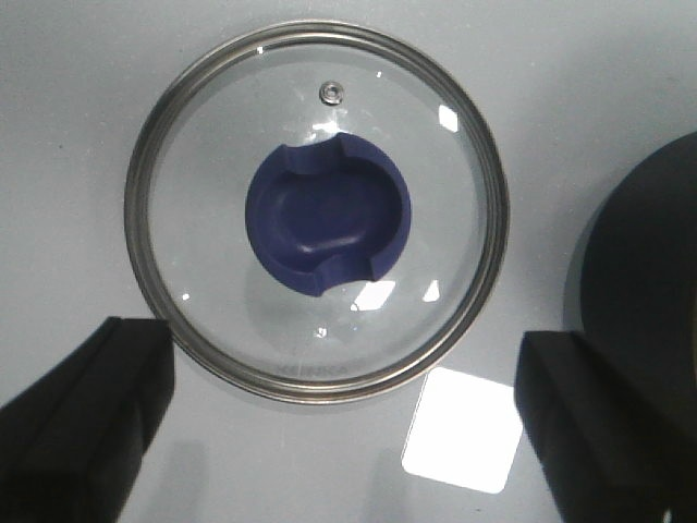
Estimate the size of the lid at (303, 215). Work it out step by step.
Actual size ≈ 17.5 cm
Opposite edges: (135, 272), (496, 152)
Size in the image = √((496 - 135)² + (272 - 152)²) = 380 px
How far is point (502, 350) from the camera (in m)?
0.263
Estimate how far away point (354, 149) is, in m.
0.200
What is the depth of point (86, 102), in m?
0.238
